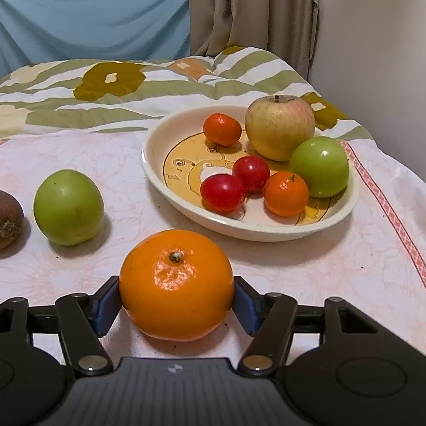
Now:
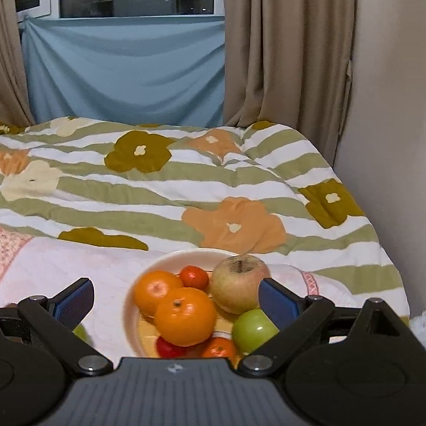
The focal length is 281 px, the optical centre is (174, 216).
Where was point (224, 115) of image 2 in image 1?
[191, 47]
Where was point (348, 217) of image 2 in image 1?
[339, 121]
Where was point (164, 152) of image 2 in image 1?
[137, 75]
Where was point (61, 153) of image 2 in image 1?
[26, 95]
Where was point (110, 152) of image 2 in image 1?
[79, 85]
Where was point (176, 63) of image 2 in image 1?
[137, 2]
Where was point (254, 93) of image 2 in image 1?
[222, 19]
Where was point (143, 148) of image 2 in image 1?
[113, 75]
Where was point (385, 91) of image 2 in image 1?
[355, 14]
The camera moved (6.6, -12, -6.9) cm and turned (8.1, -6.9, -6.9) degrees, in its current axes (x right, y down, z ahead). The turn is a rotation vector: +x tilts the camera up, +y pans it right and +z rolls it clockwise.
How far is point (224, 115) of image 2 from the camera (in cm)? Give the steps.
In image 1: (191, 47)
Lens distortion: too large to triangulate
Depth ≈ 131.8 cm
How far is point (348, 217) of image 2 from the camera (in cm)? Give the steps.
In image 1: (339, 121)
Lens distortion: too large to triangulate
Depth ≈ 70.2 cm
